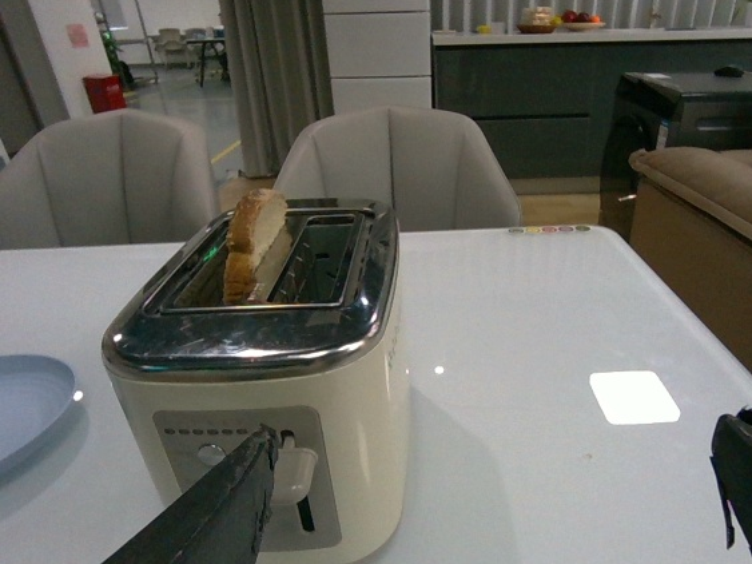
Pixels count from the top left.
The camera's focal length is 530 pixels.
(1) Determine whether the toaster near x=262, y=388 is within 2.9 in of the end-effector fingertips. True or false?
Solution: False
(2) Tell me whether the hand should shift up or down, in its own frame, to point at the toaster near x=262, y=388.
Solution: Down
